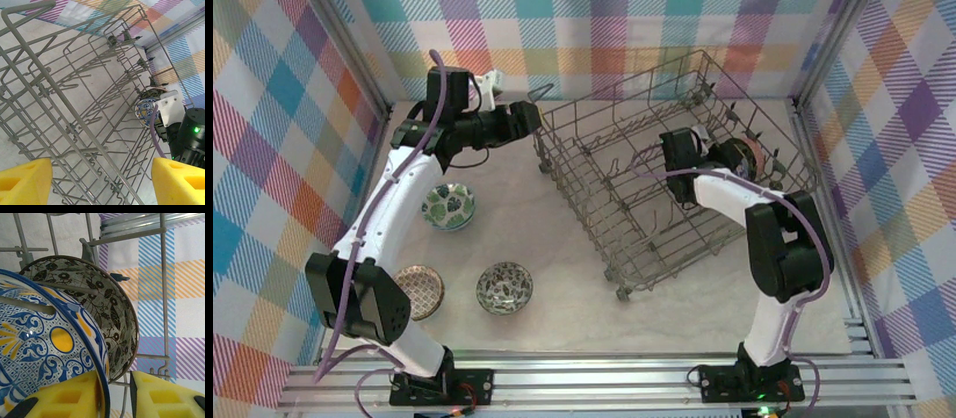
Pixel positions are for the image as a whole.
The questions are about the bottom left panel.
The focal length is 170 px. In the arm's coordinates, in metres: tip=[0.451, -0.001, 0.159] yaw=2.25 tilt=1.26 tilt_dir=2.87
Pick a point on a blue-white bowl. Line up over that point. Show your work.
Blue-white bowl: pixel (34, 345)
Going straight down, the gripper lands at: (3, 368)
Error right in the image ≈ 0.013 m
Error up in the image ≈ 0.018 m
Image right, in the arm's axes = (cos(yaw), sin(yaw)) = (cos(2.25), sin(2.25)) = (-0.628, 0.778)
Image up, in the arm's axes = (-sin(yaw), cos(yaw)) = (-0.778, -0.628)
Move = error right × image right + error up × image up = 0.013 × (-0.628, 0.778) + 0.018 × (-0.778, -0.628) = (-0.022, -0.001) m
Target = tip + move = (0.451, -0.001) + (-0.022, -0.001) = (0.429, -0.002) m
Distance to move = √((-0.022)² + (-0.001)²) = 0.022 m
Lined up before moving (within 0.02 m)? 0.022 ≥ 0.02, so no
